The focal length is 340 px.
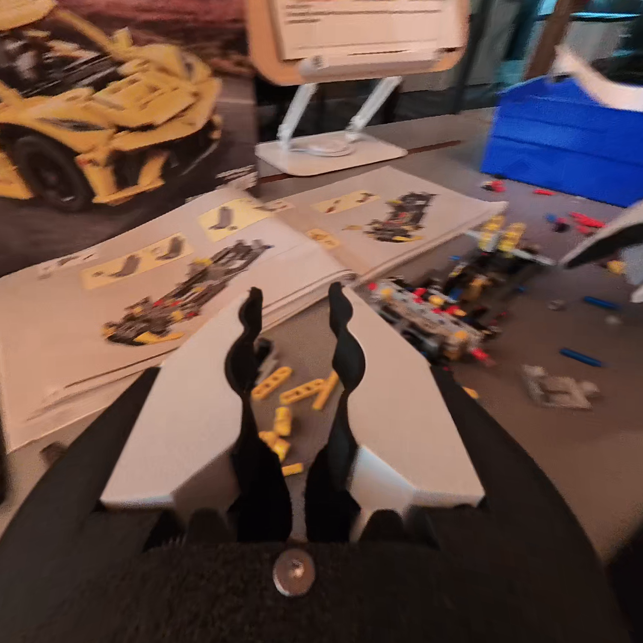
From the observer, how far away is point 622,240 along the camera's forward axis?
24.0cm

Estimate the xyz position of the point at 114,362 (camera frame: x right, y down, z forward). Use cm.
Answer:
(-14.8, 3.0, 23.4)

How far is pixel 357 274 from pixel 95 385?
8.71 inches

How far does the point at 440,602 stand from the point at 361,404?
1.64 inches

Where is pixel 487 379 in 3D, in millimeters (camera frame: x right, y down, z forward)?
(115, 41, 248)

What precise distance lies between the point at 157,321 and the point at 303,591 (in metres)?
0.26

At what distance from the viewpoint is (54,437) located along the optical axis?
0.19 meters

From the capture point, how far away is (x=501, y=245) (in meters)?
0.29

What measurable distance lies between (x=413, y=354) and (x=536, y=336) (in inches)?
9.09

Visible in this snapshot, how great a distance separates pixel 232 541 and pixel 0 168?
14.20 inches

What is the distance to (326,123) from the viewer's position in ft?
10.80

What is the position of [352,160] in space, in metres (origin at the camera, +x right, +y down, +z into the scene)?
(0.046, -0.257, 0.568)

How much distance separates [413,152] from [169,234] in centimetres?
45.7

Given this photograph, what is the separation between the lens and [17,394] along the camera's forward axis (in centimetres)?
21.0

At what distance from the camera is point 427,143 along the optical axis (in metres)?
0.66

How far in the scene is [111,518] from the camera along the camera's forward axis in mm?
56

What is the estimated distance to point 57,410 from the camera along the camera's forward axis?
0.671 feet

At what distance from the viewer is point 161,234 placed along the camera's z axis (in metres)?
0.35
